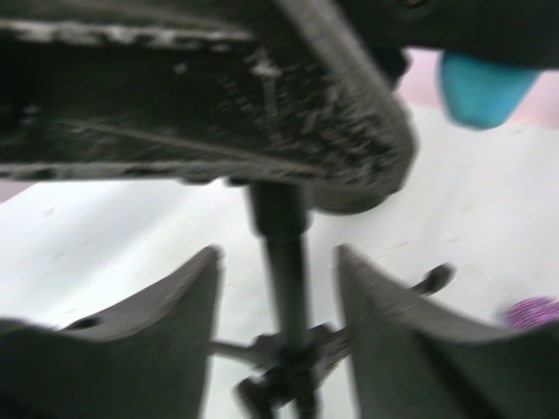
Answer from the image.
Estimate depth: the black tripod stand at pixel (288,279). 5.1 in
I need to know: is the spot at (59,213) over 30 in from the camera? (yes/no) No
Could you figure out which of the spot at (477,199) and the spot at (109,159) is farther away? The spot at (477,199)
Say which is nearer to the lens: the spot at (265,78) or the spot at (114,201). The spot at (265,78)
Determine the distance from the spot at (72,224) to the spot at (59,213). 1.5 in
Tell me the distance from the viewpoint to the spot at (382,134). 2.5 in
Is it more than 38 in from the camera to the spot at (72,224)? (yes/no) No
